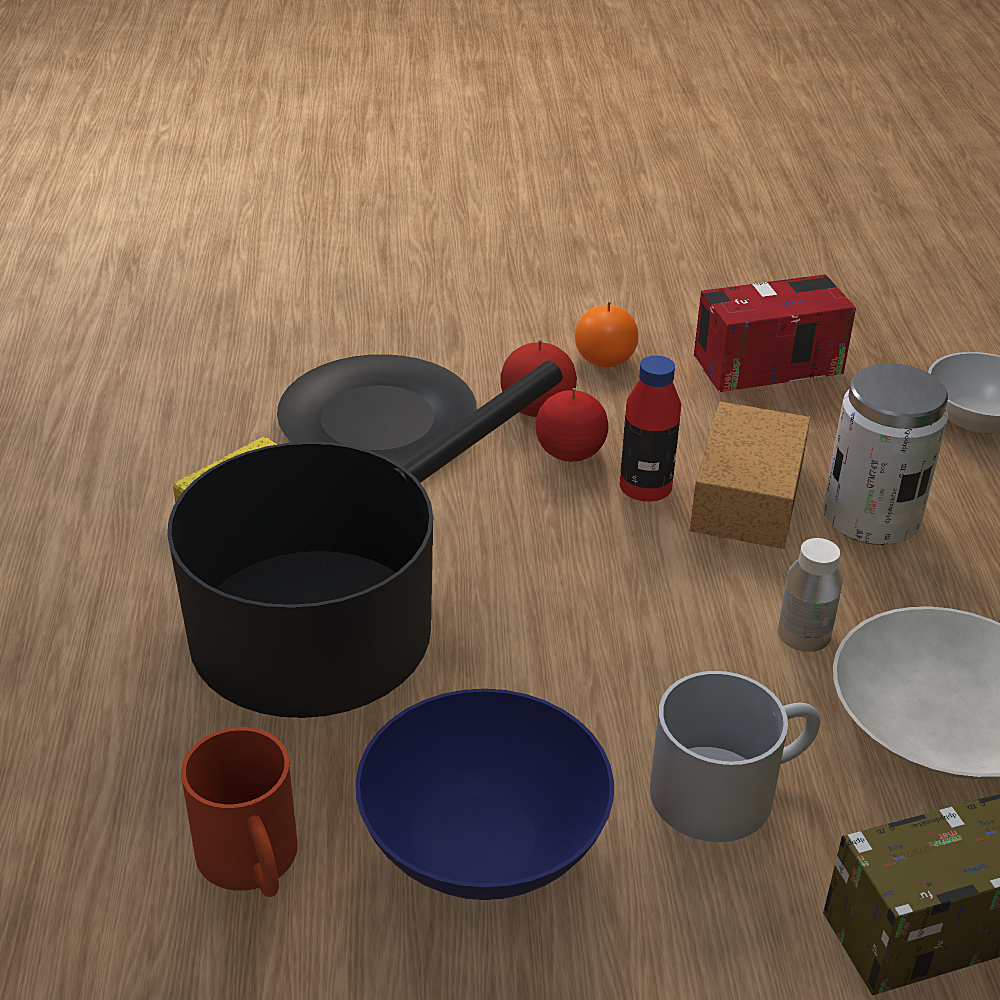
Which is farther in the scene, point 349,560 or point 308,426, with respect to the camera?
point 308,426

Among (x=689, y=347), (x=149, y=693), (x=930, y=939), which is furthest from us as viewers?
(x=689, y=347)

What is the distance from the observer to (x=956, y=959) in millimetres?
949

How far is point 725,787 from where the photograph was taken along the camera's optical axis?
1.002 meters

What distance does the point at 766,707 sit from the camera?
1.049 meters

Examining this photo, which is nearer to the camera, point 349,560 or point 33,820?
point 33,820

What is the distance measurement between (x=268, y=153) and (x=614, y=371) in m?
0.643

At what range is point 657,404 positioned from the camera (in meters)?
1.280

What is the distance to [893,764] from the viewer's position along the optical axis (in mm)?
1097

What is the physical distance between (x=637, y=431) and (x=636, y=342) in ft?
0.719

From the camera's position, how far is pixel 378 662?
3.660ft

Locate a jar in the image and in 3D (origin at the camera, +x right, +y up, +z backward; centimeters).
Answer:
(885, 453), at (31.9, 3.8, -123.1)

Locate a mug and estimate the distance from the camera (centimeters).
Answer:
[242,828], 96.0 centimeters

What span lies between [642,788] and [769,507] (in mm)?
307

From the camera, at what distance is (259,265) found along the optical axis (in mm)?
1666

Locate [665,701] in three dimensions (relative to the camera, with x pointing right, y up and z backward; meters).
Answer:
(0.115, -0.140, -1.036)

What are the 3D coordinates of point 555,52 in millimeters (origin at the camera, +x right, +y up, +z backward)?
(81, 655, -2176)

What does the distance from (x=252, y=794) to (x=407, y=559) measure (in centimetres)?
26.3

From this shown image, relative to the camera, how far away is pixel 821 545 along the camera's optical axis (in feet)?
3.795
